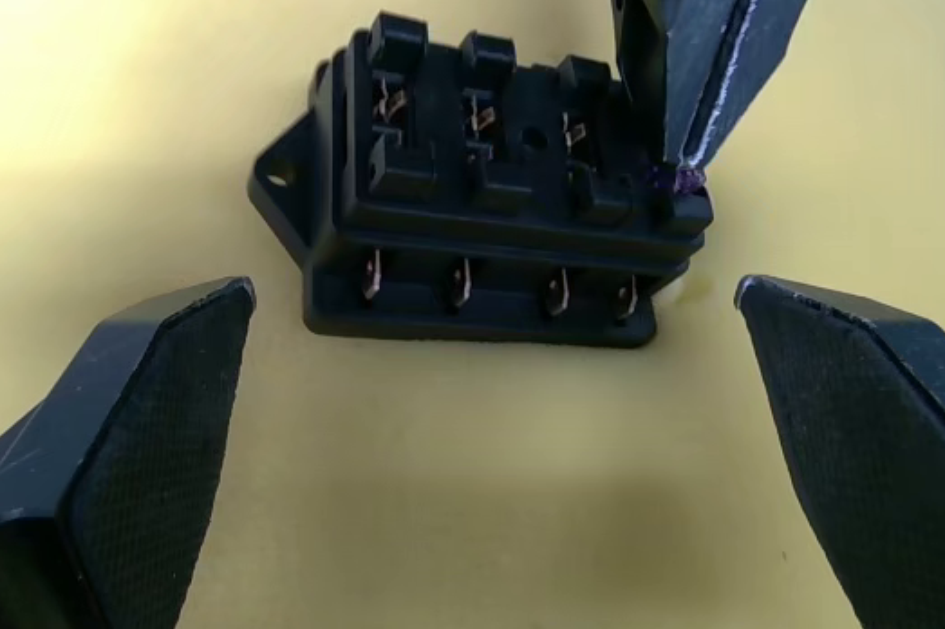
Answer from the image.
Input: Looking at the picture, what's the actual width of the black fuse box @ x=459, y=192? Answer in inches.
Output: 2.0in
